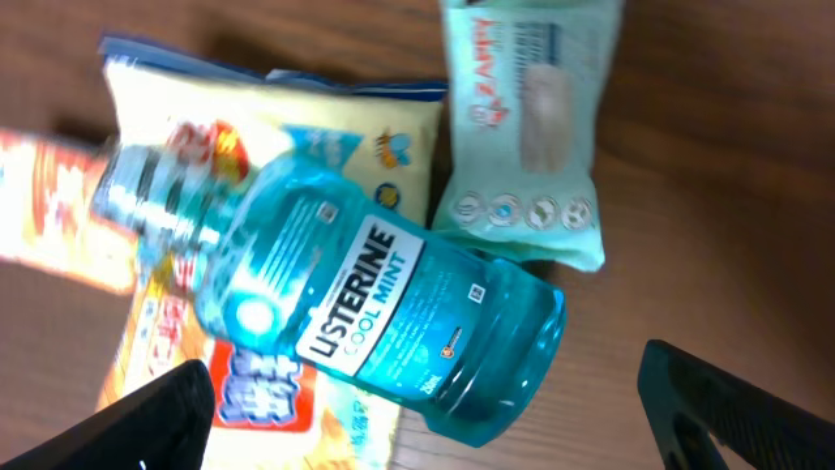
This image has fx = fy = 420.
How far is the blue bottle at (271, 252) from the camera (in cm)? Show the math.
Actual size: about 17.2 cm
Edges: (107, 170), (538, 385)
Size in the image = sqrt((538 - 107)^2 + (385 - 170)^2) = 482 px
Distance = focal length * actual size / size in the image = 420 * 17.2 / 482 = 15.0 cm
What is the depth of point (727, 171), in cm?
20.3
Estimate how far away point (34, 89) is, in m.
0.204
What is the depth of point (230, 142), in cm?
14.9
